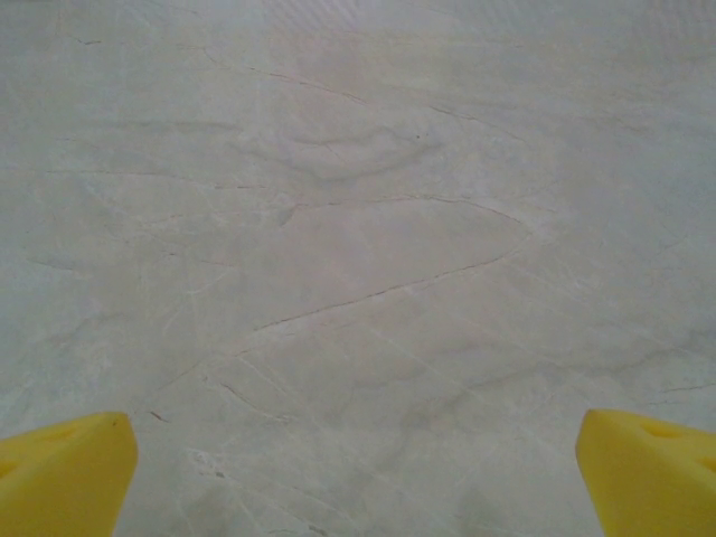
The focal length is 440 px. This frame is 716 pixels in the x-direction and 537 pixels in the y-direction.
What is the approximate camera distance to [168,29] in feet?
0.86

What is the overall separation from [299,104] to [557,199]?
0.13 meters

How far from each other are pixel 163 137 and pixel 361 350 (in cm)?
14.3

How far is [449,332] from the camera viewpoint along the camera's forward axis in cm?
15.5

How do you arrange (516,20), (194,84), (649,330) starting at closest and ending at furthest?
(649,330) → (194,84) → (516,20)

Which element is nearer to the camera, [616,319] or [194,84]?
[616,319]

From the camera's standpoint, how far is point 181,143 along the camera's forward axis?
20.6cm

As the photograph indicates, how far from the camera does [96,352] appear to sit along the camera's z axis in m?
0.15

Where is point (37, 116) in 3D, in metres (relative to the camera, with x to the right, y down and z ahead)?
(-0.155, -0.075, 0.214)

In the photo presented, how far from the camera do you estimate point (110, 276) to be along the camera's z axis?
0.16m

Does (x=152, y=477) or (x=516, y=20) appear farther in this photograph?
(x=516, y=20)

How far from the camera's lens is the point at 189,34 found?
26.2cm

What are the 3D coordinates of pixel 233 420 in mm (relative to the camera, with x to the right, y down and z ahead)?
(-37, 47, 136)

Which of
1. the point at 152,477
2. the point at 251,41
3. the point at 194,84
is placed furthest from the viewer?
the point at 251,41

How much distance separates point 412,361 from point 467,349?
0.066ft

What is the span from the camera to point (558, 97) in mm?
238

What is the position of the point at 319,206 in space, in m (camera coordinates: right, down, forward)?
(-0.014, -0.027, 0.187)

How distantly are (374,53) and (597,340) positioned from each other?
0.20 meters

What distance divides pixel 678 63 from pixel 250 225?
0.894ft

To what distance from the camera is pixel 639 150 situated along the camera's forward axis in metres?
0.21

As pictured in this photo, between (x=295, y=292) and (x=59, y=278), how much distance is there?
8.9cm

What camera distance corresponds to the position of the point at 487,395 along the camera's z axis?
143mm

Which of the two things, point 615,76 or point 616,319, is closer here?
point 616,319
